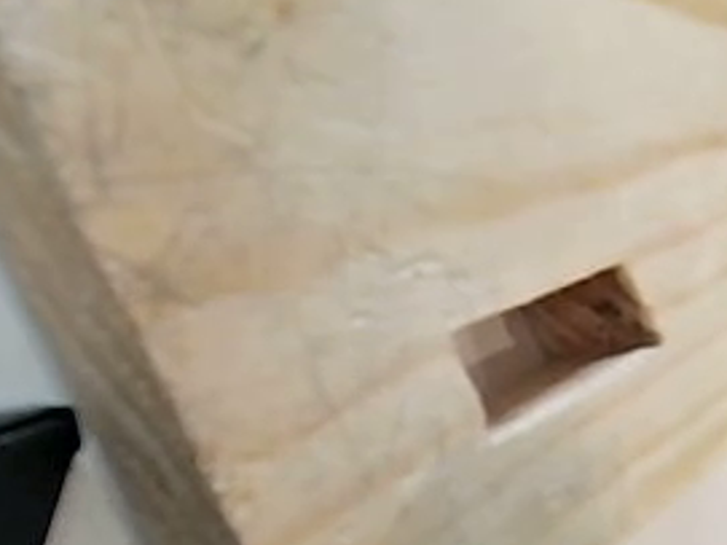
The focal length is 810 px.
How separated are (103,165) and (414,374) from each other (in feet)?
0.130

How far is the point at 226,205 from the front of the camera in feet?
0.294

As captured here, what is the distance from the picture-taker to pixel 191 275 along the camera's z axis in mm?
85

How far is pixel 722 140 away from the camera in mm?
139

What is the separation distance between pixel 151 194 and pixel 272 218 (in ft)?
0.043

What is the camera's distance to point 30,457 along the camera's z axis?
8.5cm

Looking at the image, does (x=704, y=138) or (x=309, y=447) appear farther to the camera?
(x=704, y=138)

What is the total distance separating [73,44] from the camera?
0.089 meters

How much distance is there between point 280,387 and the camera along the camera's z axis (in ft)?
0.278

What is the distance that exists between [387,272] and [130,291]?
3.0 cm

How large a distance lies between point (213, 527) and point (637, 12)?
4.26 inches

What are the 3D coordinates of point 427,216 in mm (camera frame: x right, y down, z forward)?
(8, -7, 102)

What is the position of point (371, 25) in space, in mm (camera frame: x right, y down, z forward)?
(1, -31, 110)

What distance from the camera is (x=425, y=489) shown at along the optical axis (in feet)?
0.291

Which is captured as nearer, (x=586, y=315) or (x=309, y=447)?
(x=309, y=447)

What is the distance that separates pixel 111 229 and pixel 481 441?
0.047 metres

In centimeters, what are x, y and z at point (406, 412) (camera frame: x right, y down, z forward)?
(0.5, 1.6, 9.1)

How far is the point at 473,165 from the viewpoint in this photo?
10.9cm

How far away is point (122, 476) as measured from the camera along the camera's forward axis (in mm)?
92

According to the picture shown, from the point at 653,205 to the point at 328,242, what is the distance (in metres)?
0.056

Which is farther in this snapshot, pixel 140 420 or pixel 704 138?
pixel 704 138
